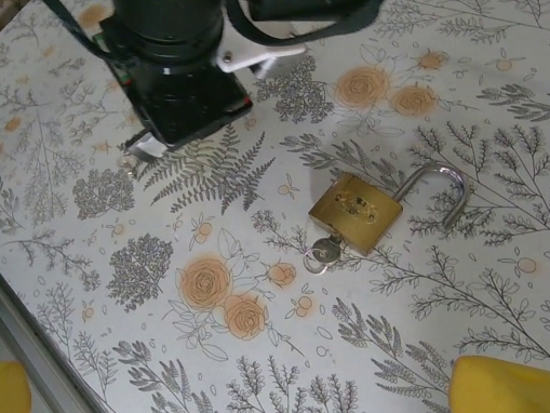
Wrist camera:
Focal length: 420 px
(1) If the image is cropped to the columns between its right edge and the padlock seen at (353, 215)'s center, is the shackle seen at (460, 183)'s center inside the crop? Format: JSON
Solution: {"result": "yes"}
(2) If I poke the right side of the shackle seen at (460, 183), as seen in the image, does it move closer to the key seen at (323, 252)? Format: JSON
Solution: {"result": "yes"}
